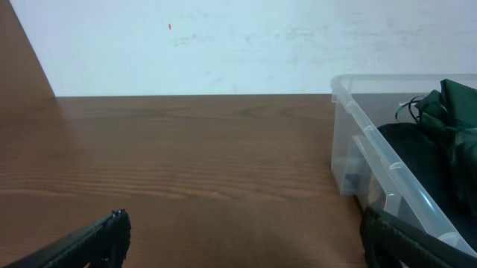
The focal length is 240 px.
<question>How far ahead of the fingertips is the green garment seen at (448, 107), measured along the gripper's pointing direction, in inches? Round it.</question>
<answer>The fingertips would draw level with the green garment seen at (448, 107) after a forward move of 6 in.</answer>
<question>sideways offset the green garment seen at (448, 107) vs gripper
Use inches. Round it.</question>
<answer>In the left-right direction, the green garment seen at (448, 107) is displaced from the claw by 8 in right.</answer>
